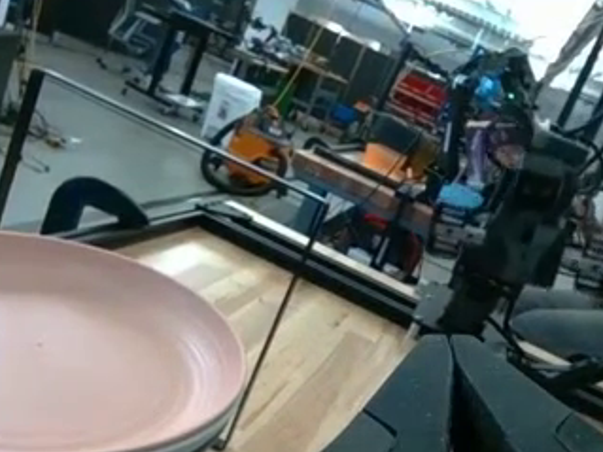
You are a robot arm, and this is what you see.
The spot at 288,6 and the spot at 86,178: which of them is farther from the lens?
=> the spot at 288,6
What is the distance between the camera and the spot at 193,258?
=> 2.5 ft
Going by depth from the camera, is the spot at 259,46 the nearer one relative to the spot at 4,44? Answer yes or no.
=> no
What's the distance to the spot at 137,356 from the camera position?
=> 1.2 ft
